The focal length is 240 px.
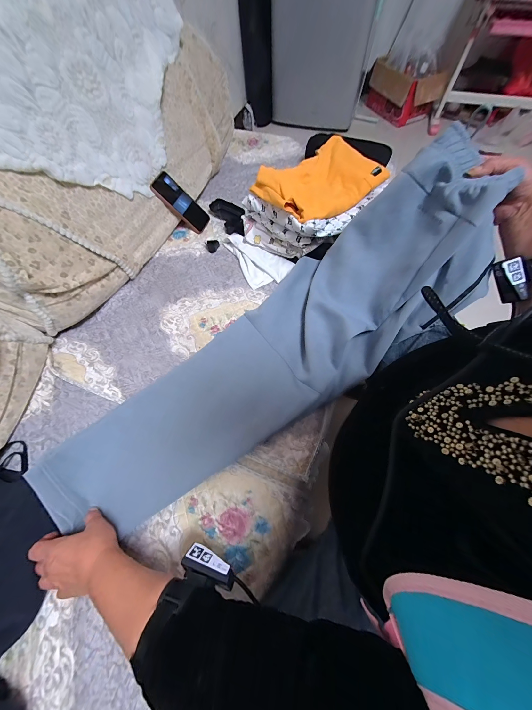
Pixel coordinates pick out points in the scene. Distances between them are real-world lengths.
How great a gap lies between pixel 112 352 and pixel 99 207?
313 mm

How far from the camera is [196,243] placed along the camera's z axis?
0.677 metres

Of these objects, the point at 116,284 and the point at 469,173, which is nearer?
the point at 469,173

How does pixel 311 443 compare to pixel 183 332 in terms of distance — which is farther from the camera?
pixel 183 332

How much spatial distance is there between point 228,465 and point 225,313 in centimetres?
33.3

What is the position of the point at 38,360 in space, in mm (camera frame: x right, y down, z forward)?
(-473, 11, 503)

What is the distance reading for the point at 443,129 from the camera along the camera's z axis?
1723 millimetres

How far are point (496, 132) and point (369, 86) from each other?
108.8cm

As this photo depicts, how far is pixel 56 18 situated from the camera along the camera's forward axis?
403 mm

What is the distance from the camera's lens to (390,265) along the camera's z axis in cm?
46.1

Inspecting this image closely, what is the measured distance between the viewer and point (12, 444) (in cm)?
46.0

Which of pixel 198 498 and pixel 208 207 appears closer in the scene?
pixel 198 498

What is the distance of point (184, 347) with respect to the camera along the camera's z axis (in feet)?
1.833

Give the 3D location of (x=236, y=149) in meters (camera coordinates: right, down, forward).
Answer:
(-0.101, -0.700, 0.823)

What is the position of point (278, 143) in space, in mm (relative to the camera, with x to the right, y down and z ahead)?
(42, -711, 813)

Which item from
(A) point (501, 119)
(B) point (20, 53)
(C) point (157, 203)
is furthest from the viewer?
(A) point (501, 119)

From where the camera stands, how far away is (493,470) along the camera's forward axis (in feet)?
0.527

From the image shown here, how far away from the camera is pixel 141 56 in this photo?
52.0cm

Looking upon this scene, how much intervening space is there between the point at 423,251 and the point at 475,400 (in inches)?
12.89

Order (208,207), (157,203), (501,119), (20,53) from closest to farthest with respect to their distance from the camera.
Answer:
(20,53)
(157,203)
(208,207)
(501,119)

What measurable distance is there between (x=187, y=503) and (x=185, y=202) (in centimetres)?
73.0

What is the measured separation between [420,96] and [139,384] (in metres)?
2.495

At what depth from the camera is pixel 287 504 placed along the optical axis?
0.427 meters
